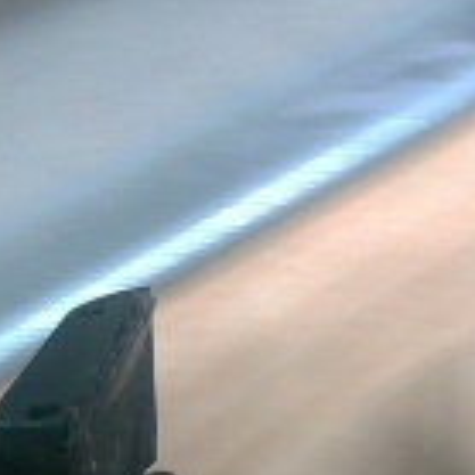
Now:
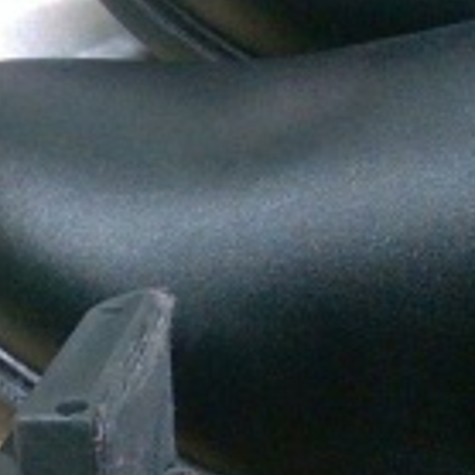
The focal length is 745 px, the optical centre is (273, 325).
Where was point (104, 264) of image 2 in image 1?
out of view
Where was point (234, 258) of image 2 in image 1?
out of view
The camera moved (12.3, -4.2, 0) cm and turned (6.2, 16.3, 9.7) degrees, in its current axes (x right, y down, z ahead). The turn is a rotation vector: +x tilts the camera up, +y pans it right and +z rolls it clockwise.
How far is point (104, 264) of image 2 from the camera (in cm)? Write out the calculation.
Same point in image 1: out of view, so can't triangulate
Depth by eye ≈ 11.8 cm
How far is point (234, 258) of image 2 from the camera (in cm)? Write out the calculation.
Same point in image 1: out of view, so can't triangulate
Depth by eye ≈ 11.3 cm
